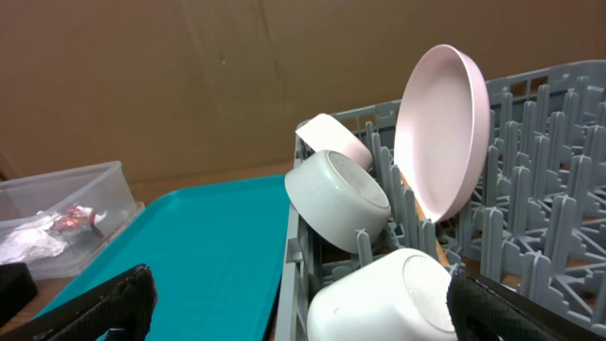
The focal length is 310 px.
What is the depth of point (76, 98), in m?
0.684
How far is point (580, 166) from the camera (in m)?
0.271
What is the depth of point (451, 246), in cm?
31.2
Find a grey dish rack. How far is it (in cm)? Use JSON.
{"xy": [526, 227], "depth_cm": 31.3}
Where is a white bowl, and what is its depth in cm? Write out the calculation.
Location: (337, 197)
Opposite edges: (302, 163), (376, 237)
Apparent span = √((376 - 302)² + (237 - 163)²) = 105 px
Real span ≈ 10.0 cm
Depth = focal length × real span / apparent span = 310 × 10.0 / 105 = 29.5 cm
